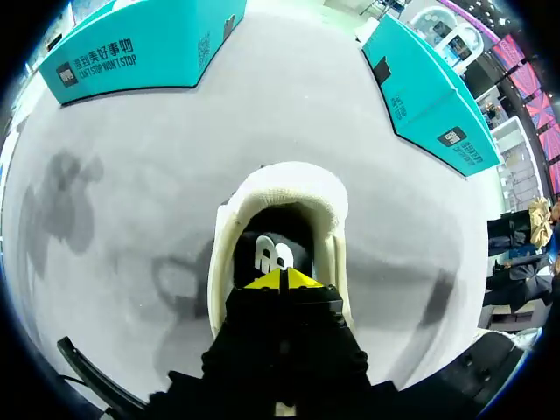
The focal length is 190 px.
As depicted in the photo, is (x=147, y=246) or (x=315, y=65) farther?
(x=315, y=65)

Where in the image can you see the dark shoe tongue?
(272, 252)

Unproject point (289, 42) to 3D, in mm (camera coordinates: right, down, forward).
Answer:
(10, -308, 262)

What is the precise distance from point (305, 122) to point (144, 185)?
201mm

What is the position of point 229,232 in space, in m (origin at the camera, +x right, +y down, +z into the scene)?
(-0.026, 0.015, 0.085)

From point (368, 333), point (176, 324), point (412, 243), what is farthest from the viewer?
point (412, 243)

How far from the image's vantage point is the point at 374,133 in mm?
247

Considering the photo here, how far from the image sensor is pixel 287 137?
0.673 feet

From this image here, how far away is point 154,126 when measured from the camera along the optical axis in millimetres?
168

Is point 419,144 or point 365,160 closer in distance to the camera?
point 365,160

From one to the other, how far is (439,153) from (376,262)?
0.289 meters

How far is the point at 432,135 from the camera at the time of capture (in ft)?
0.769

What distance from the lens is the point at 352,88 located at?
0.263 meters

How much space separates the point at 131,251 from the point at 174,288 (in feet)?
0.194

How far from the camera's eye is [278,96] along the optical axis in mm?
218

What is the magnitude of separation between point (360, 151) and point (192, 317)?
0.909 feet

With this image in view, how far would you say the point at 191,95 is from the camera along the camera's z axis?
0.616ft

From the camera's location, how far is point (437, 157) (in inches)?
11.67

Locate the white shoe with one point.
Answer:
[280, 184]
